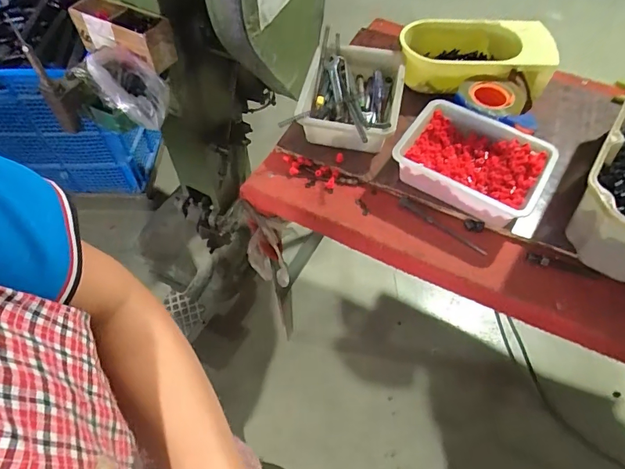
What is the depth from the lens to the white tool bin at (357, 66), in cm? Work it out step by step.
Opposite edges: (298, 101), (401, 100)
True span across the line of sight ≈ 19.8 cm
Span in pixels = √((401 - 298)² + (101 - 100)²) = 103 px
Focal length ≈ 430 px
Depth = focal length × true span / span in pixels = 430 × 19.8 / 103 = 82.7 cm
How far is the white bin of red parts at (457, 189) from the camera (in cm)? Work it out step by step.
Opposite edges: (404, 132), (539, 199)
True span across the line of sight ≈ 26.1 cm
Span in pixels = √((539 - 404)² + (199 - 132)²) = 151 px
Depth = focal length × true span / span in pixels = 430 × 26.1 / 151 = 74.3 cm
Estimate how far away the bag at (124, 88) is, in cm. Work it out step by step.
Opposite edges: (87, 55), (165, 117)
True span across the line of sight ≈ 21.5 cm
Span in pixels = √((165 - 87)² + (117 - 55)²) = 100 px
Depth = focal length × true span / span in pixels = 430 × 21.5 / 100 = 92.5 cm
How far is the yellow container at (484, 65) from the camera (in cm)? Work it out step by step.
Opposite edges: (402, 58), (560, 61)
True span across the line of sight ≈ 31.0 cm
Span in pixels = √((560 - 402)² + (61 - 58)²) = 158 px
Depth = focal length × true span / span in pixels = 430 × 31.0 / 158 = 84.4 cm
